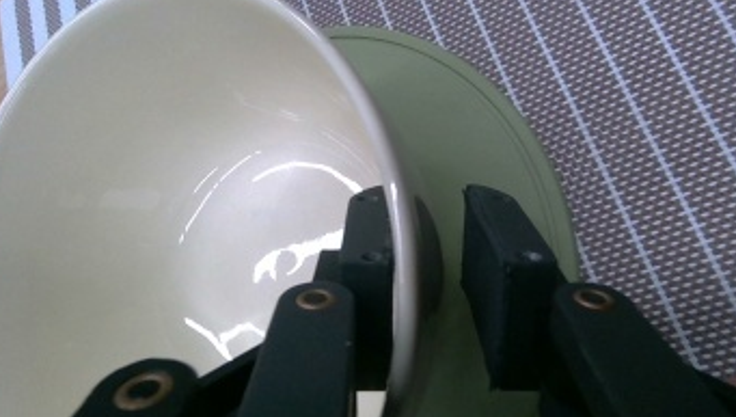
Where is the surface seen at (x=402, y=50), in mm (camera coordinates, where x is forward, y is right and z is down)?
(141, 11, -48)

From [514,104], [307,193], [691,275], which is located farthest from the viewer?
[307,193]

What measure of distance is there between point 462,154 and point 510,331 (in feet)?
0.222

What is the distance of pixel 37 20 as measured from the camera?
24.4 cm

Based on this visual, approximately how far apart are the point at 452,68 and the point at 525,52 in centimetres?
2.1

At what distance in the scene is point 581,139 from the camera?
4.71 inches

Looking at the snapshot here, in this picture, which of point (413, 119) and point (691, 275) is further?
point (413, 119)

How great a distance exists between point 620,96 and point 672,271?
4.5cm

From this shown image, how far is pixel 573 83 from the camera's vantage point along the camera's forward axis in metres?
0.122

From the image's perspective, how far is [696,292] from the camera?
4.15 inches

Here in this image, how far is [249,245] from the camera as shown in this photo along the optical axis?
16.7 cm

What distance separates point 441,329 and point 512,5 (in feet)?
0.304

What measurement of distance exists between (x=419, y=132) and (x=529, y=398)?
76mm

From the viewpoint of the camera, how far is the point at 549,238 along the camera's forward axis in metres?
0.117

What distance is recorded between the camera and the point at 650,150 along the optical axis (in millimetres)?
112

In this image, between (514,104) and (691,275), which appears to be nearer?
(691,275)

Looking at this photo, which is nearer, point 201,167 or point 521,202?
point 521,202

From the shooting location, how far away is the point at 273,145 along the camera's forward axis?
0.536ft

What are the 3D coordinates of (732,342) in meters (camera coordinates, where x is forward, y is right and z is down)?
(0.102, 0.082, 0.030)

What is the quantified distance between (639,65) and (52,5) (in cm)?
26.7

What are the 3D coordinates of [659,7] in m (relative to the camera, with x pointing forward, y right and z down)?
(0.113, 0.074, -0.051)

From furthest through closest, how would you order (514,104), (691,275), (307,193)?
(307,193) > (514,104) > (691,275)

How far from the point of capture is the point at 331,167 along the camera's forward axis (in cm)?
15.2
